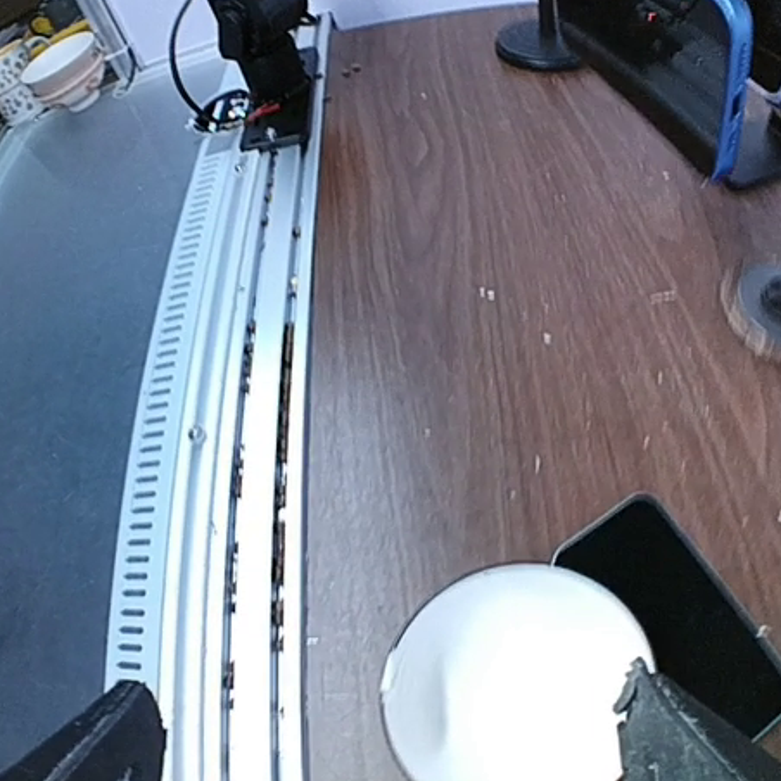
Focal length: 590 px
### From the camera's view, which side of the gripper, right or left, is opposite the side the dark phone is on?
left

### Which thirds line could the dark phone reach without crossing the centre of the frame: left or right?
right

